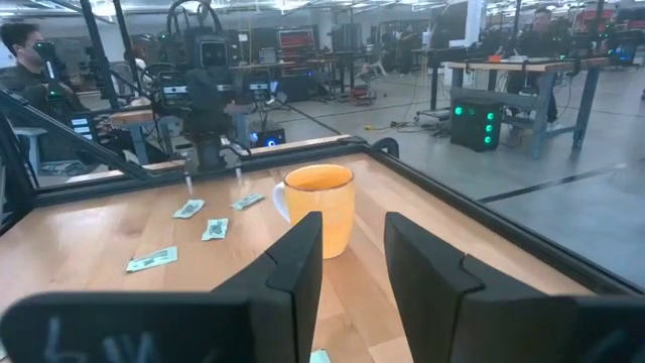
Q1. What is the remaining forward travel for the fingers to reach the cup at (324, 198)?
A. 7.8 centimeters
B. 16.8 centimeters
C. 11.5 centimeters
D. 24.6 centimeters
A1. D

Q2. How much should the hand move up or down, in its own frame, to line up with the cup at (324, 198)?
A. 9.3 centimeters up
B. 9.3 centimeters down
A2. B

